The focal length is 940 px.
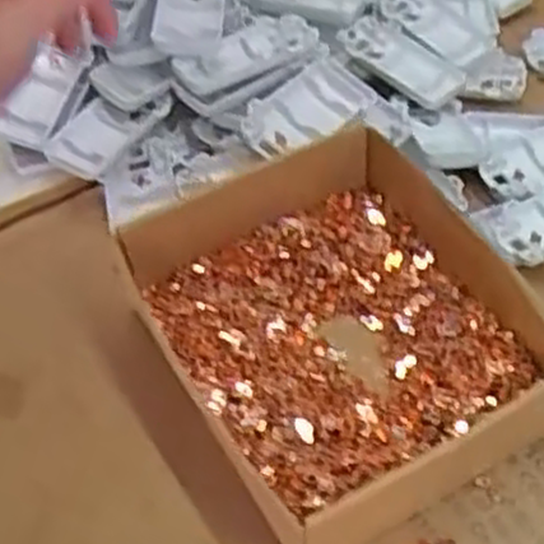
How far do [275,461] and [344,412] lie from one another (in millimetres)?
51

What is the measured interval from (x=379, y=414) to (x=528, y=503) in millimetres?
96

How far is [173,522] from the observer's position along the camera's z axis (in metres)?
0.505

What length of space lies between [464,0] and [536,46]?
6.7 centimetres

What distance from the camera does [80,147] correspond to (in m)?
0.633

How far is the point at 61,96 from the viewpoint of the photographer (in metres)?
0.639

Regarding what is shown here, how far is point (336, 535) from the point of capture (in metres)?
0.490

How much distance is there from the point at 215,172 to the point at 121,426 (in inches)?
6.93

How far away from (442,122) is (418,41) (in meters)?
0.068

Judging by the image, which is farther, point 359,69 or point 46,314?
point 359,69

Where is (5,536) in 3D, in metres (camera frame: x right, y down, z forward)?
(-0.142, 0.142, 0.507)

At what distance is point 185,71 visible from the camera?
63.1cm

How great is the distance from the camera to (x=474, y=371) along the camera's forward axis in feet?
1.715

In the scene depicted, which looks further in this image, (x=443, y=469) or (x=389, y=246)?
(x=389, y=246)

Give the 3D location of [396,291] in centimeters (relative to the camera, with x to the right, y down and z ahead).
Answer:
(7.7, 1.2, 57.5)

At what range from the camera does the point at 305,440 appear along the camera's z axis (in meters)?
0.499

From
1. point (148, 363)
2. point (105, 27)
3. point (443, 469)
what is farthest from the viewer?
point (148, 363)

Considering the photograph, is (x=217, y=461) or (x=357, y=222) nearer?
(x=217, y=461)

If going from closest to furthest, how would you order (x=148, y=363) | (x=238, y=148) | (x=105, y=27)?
(x=105, y=27) < (x=148, y=363) < (x=238, y=148)

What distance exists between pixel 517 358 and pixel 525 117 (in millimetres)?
212

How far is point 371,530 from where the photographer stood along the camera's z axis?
0.492m

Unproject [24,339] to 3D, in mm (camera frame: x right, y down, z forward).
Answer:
(-148, 41, 577)

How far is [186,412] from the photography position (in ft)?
1.772
